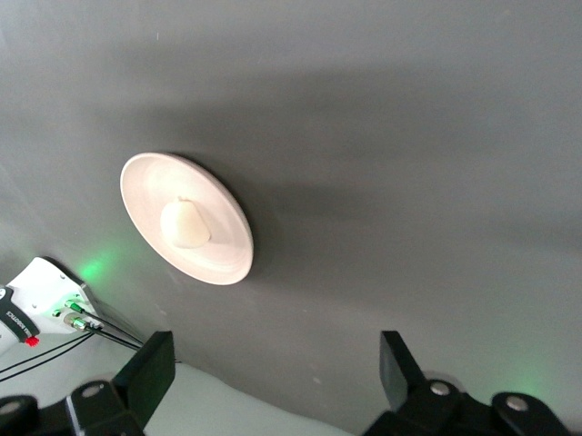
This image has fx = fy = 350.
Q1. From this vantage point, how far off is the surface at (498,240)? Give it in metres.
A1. 0.29 metres from the camera.

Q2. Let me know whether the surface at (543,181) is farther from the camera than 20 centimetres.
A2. yes

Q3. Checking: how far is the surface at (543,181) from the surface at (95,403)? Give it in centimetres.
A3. 29 centimetres

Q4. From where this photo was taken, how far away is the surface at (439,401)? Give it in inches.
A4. Depth: 4 inches.

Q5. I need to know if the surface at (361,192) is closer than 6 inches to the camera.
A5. no

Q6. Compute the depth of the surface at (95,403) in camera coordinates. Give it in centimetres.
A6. 10 centimetres.

